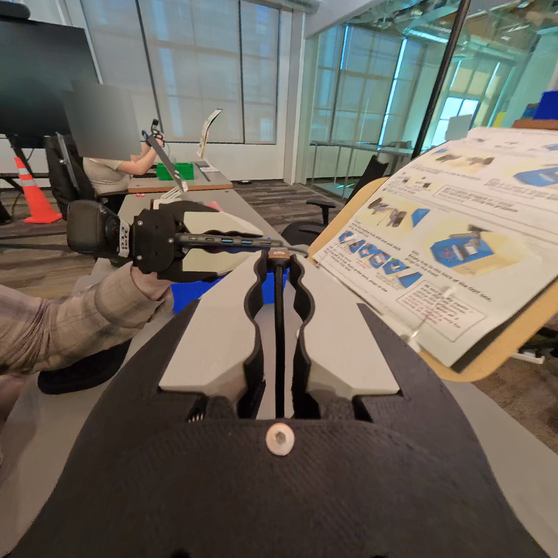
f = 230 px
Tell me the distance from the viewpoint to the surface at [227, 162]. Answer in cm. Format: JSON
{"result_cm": 488.0}

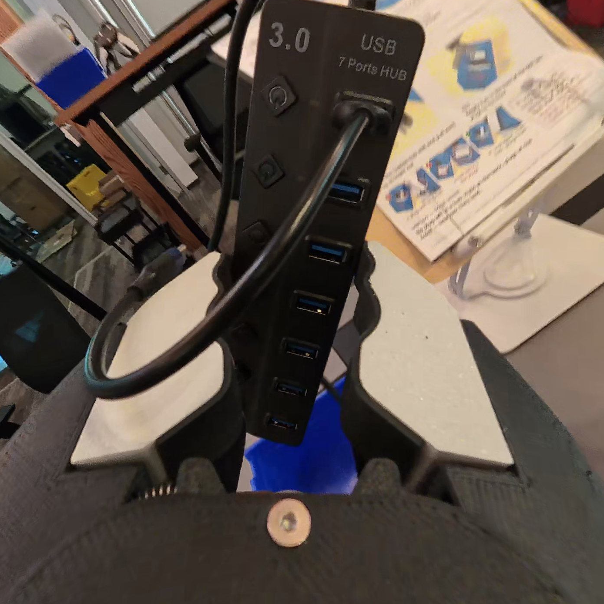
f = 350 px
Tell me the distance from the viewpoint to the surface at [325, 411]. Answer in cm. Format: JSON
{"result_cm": 42.9}

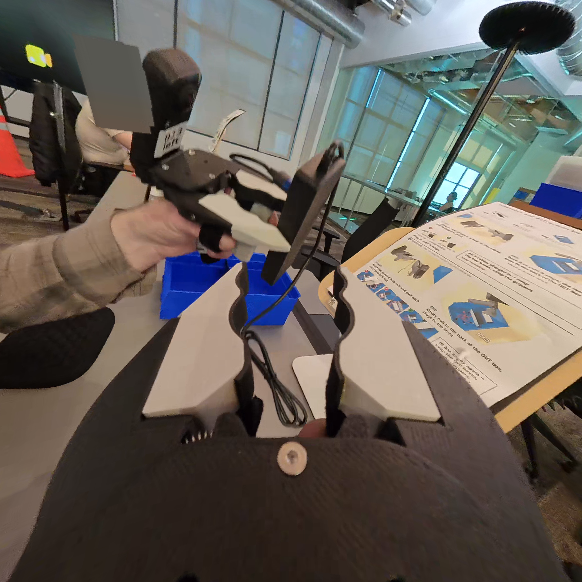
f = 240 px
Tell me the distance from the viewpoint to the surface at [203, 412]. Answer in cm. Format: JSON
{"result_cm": 6.3}

